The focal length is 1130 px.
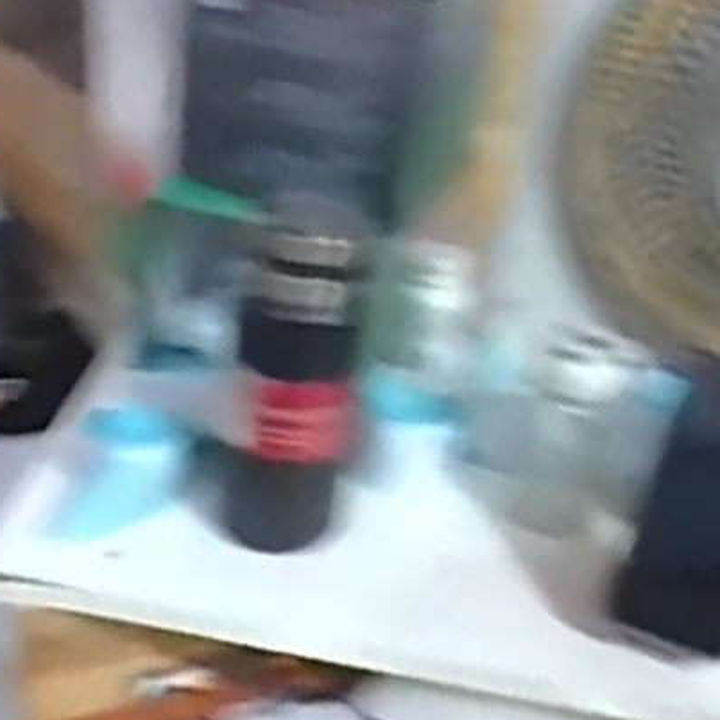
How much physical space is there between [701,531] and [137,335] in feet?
1.354

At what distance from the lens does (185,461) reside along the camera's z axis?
71.4 centimetres

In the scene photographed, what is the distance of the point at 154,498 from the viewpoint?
70.4cm

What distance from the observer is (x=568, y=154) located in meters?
0.819

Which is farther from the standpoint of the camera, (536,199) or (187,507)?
(536,199)

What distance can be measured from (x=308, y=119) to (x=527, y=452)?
0.852ft

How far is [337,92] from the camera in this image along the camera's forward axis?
70.0 cm

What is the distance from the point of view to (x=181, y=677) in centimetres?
72.7

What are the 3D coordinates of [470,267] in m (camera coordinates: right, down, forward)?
(0.080, -0.067, 0.837)

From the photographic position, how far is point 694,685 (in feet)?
2.120

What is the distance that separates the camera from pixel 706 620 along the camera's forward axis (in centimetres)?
64.4

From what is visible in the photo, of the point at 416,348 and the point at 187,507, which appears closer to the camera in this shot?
the point at 187,507

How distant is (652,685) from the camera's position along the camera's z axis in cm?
65.2

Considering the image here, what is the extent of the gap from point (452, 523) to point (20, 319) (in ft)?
4.246

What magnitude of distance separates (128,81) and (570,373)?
943mm

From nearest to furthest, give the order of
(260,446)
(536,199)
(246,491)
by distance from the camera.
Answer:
(260,446) < (246,491) < (536,199)

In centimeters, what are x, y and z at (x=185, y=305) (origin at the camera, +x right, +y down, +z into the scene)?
(-12.5, -3.9, 80.8)

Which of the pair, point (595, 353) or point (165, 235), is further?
point (165, 235)

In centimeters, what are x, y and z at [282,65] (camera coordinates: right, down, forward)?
(-4.8, -18.1, 70.0)

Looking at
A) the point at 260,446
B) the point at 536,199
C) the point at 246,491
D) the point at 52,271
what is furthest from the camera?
the point at 52,271

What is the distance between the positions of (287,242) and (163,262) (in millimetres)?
218

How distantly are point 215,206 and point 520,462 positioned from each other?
26.3cm

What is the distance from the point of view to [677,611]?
0.647 meters
